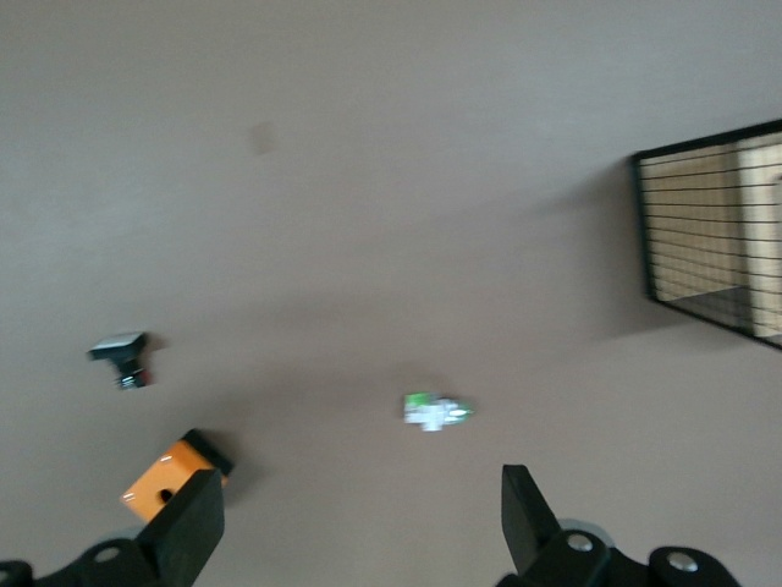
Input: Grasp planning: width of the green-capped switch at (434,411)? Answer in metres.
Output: about 0.041 m
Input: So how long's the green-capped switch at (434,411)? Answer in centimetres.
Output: about 8.1 cm
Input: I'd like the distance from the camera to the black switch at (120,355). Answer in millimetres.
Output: about 508 mm
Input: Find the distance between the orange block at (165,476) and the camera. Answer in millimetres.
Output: about 503 mm
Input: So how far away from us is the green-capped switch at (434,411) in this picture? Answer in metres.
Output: about 0.513 m
